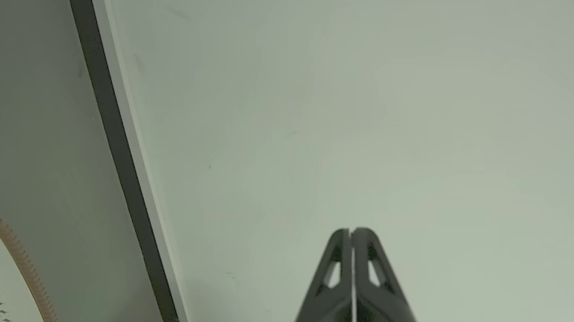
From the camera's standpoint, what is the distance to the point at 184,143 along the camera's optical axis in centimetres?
77.5

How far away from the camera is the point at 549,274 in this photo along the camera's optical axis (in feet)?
2.351

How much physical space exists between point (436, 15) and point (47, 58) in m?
0.641

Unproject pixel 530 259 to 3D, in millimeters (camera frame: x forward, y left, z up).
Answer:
(714, -544, -216)

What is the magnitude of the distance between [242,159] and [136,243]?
0.341 m

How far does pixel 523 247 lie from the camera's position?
2.323 ft

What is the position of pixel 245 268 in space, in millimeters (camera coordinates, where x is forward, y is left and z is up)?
(862, 98, -258)

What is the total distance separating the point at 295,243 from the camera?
0.812m

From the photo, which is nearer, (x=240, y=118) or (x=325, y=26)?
(x=325, y=26)

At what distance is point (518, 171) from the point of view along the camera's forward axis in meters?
0.657

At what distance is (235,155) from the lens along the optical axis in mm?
764

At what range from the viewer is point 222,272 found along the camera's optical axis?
2.887 ft

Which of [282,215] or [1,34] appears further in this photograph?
[282,215]

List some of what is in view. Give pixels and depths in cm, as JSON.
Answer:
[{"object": "wall", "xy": [462, 113], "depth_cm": 64.6}]

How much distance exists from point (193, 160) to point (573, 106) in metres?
0.740

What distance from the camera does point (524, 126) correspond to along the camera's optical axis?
2.059ft

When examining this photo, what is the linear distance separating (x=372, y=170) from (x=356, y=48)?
231mm
